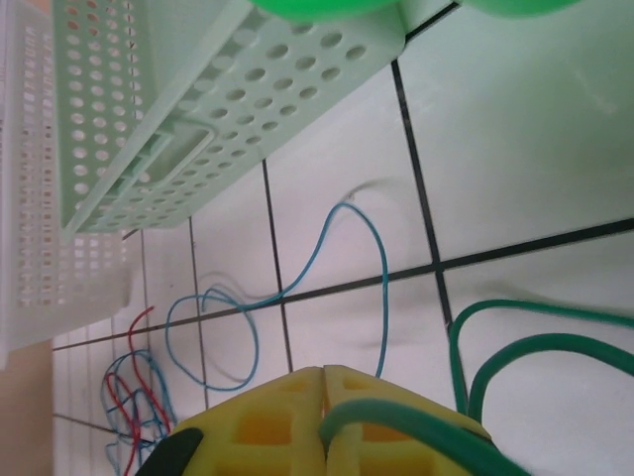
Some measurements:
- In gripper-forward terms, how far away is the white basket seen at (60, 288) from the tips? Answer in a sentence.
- Depth-wise, along the approach, the white basket seen at (60, 288) lies in front of the fingers by 8.6 inches.
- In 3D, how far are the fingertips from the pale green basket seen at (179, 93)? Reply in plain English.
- Distance from the fingertips to the pale green basket seen at (179, 93): 4.5 inches.
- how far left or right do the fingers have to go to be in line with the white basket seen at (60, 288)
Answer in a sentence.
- The left/right displacement of the white basket seen at (60, 288) relative to the tool tip is 9.0 inches left.
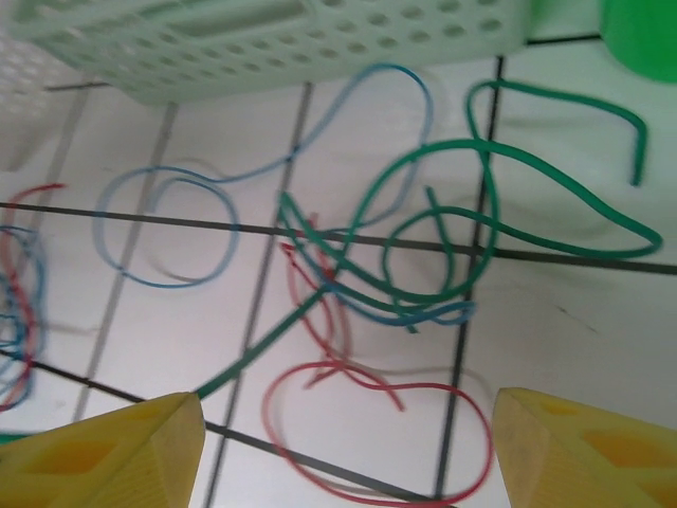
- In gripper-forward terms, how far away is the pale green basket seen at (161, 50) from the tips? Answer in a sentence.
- Depth-wise, along the approach, the pale green basket seen at (161, 50) lies in front of the fingers by 6.6 inches.
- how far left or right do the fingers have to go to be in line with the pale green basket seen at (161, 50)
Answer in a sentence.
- The left/right displacement of the pale green basket seen at (161, 50) relative to the tool tip is 3.7 inches left.
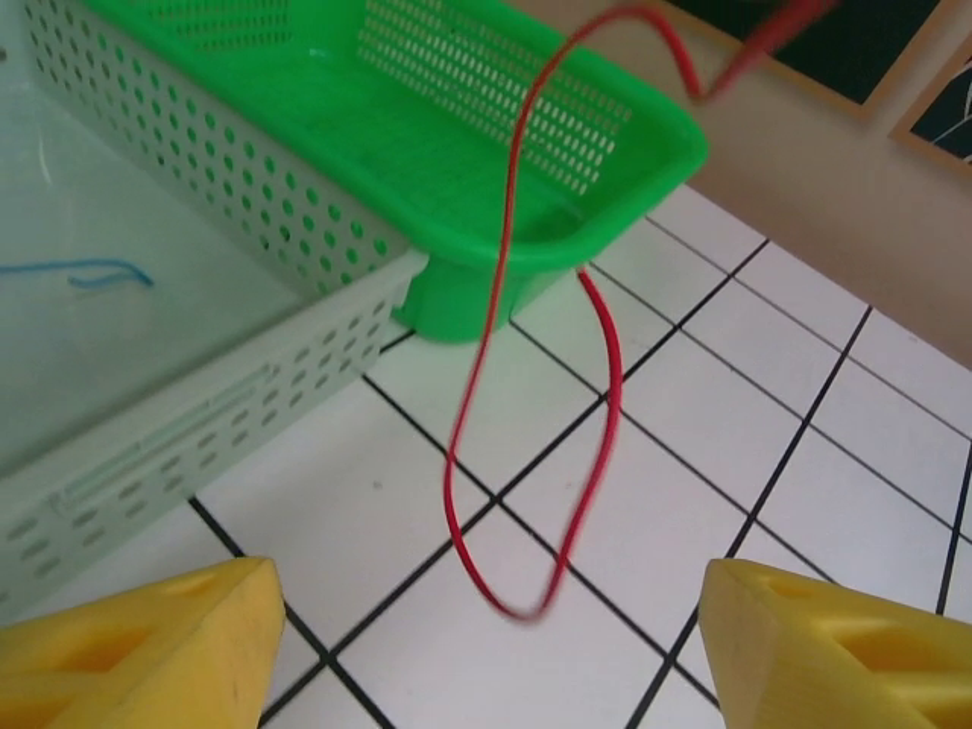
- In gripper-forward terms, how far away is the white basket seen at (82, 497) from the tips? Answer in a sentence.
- Depth-wise, along the approach, the white basket lies in front of the fingers by 2.9 inches.
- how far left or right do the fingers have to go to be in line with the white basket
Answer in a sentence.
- The left/right displacement of the white basket relative to the tool tip is 4.8 inches left.
